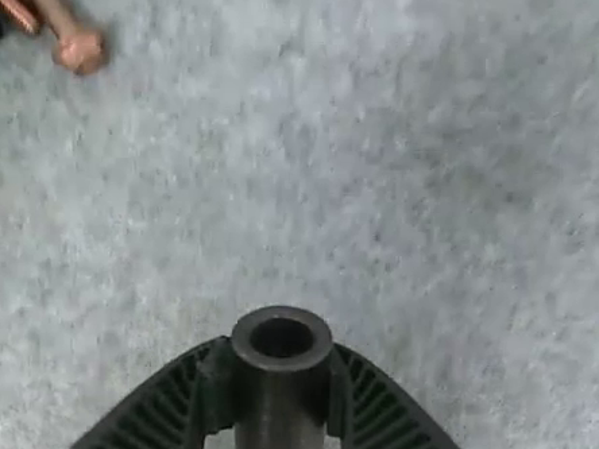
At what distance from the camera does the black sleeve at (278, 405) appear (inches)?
4.6 in
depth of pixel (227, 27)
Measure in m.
0.244 m
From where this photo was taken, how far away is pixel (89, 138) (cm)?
24.2 cm
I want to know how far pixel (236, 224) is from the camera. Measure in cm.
24.6 cm
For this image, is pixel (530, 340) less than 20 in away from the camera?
Yes
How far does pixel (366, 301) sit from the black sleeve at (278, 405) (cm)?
13.6 cm
